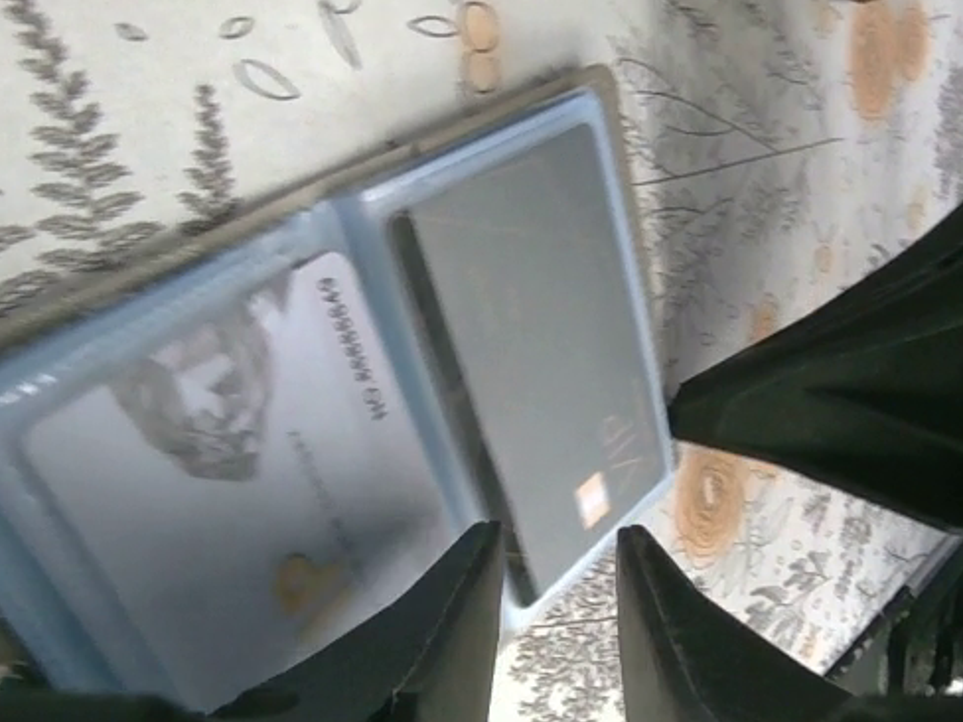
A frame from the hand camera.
### Is the white credit card at (233, 472) to your left, gripper-wise? (yes/no)
yes

